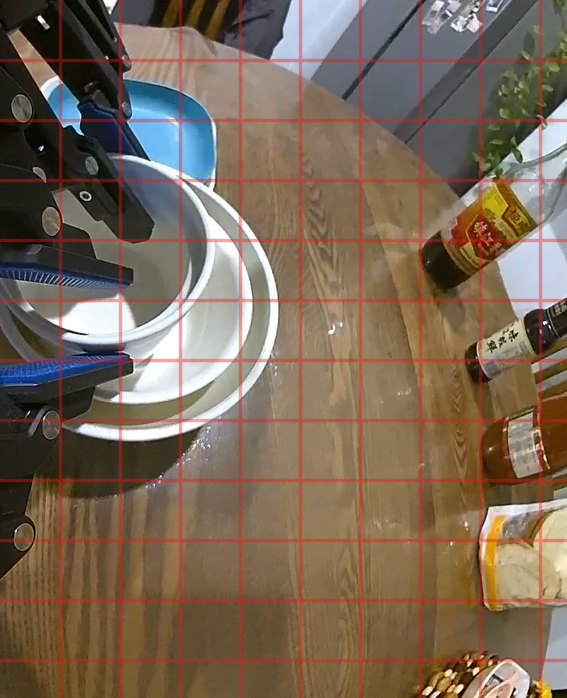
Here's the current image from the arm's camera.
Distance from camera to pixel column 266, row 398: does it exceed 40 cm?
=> no
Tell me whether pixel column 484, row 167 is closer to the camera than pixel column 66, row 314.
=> no
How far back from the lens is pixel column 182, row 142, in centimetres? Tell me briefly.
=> 24.8 cm, roughly.
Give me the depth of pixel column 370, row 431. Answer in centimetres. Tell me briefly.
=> About 25.9 cm from the camera.
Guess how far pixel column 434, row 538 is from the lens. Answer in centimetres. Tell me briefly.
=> Approximately 25.7 cm.
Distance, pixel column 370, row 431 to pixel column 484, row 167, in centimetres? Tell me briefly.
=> 132.8 cm or so.
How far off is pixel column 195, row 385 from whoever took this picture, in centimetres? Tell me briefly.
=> Estimated at 13.5 cm.
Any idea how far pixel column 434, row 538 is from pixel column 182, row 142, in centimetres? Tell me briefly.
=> Roughly 37.1 cm.
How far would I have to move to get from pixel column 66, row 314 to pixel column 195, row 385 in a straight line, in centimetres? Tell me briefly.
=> Around 6.0 cm, point to point.
